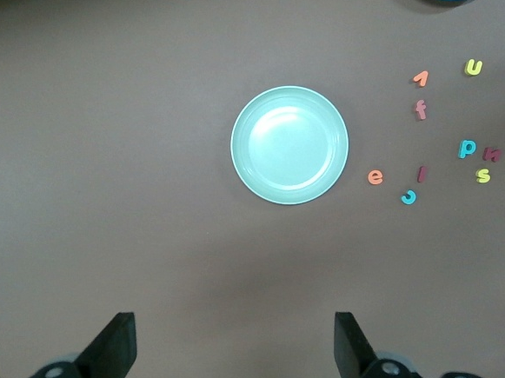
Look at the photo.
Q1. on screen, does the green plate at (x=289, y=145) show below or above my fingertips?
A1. above

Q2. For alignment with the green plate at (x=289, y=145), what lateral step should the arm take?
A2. right by 66 mm

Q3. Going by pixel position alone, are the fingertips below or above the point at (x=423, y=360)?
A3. above

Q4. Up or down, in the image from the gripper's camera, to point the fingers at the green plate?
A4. up

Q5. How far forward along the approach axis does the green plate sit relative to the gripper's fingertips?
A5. 431 mm

